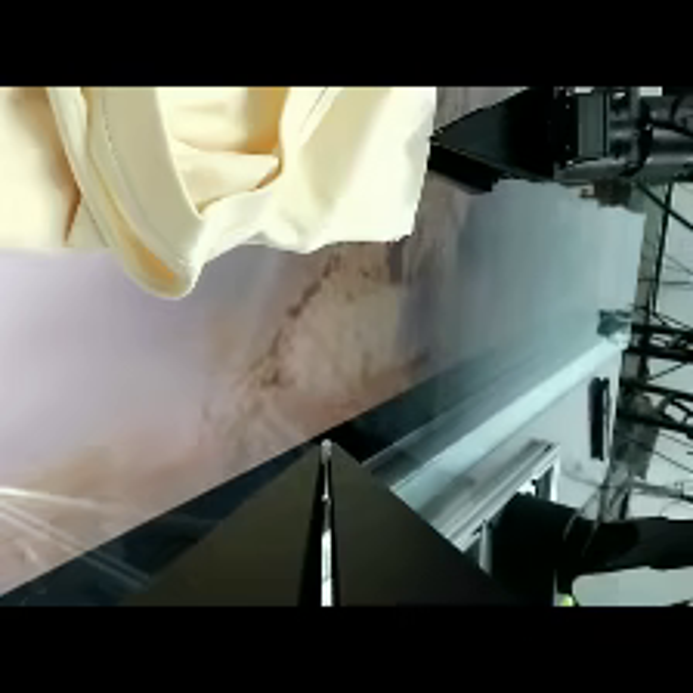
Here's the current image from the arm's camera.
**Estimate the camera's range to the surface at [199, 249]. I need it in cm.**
30.9cm.

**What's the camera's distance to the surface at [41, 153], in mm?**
301mm.

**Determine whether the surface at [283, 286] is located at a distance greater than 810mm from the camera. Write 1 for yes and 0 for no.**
0

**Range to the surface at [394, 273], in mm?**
578mm.

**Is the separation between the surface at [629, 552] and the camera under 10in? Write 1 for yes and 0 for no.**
0

